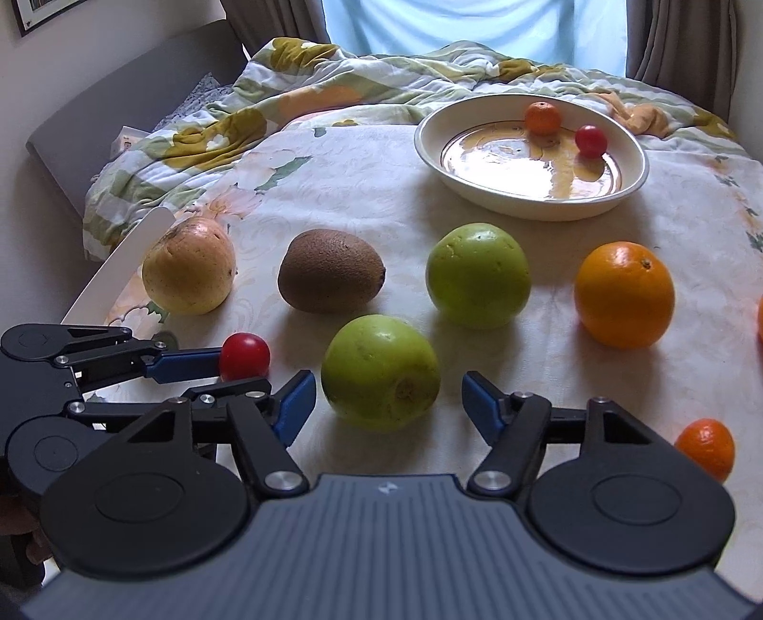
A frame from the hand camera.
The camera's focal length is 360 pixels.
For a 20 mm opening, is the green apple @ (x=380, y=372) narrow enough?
No.

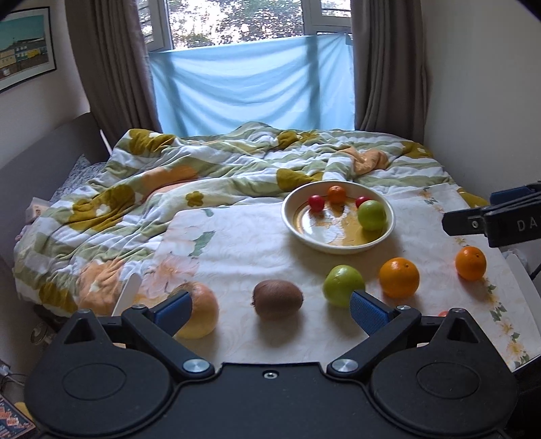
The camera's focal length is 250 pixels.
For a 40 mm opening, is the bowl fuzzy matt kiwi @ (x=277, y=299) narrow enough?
No.

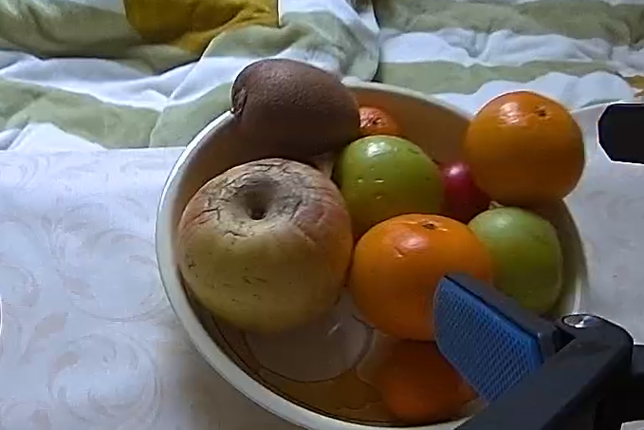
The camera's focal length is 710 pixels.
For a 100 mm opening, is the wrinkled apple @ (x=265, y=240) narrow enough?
Yes.

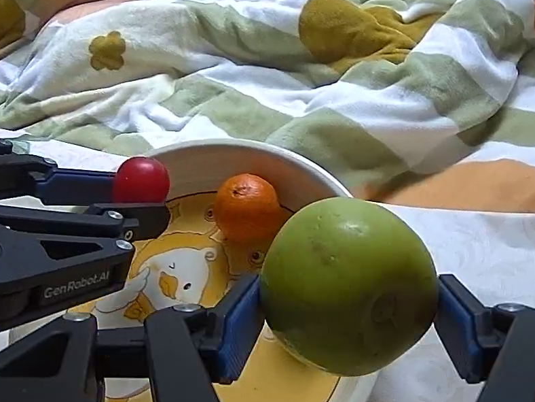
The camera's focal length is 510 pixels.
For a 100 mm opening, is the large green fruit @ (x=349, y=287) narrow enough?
Yes.

